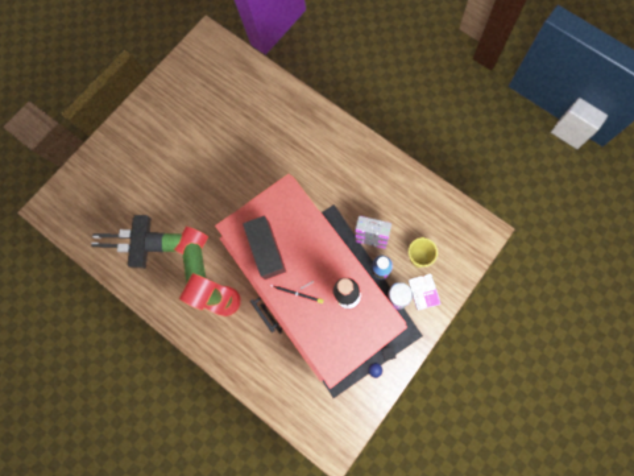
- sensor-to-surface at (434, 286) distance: 1.50 metres
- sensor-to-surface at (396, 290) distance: 1.42 metres
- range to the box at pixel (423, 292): 1.50 metres
